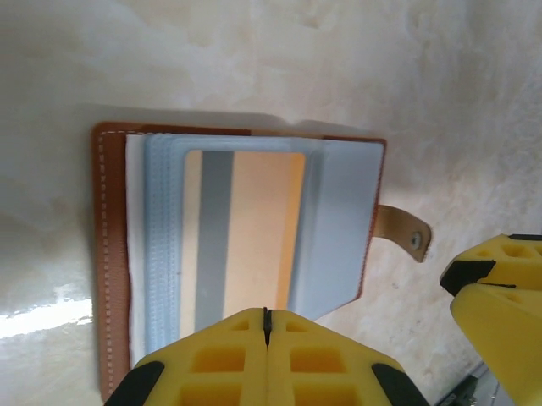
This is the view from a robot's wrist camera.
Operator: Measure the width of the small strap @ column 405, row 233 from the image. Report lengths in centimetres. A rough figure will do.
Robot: 2 cm.
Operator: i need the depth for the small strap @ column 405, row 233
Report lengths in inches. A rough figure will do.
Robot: 8 in.
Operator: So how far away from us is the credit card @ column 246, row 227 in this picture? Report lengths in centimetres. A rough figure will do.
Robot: 13 cm.
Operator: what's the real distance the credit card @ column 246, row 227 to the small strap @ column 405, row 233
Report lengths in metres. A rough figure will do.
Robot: 0.11 m.
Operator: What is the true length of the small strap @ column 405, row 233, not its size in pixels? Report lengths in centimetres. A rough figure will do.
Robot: 4 cm.
